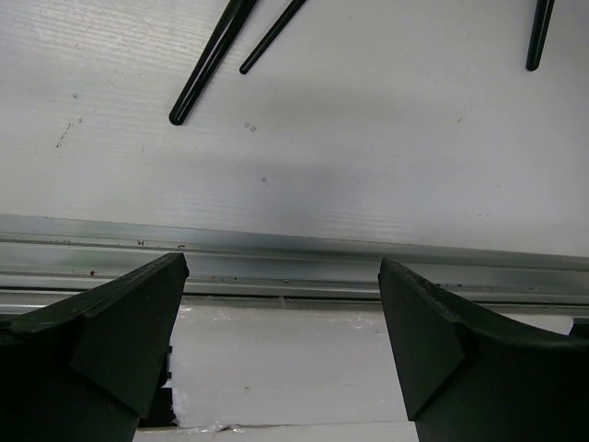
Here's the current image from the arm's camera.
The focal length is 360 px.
Please find the distance between the aluminium rail at 294,258 and the gripper's fingertips.
Answer: 169 mm.
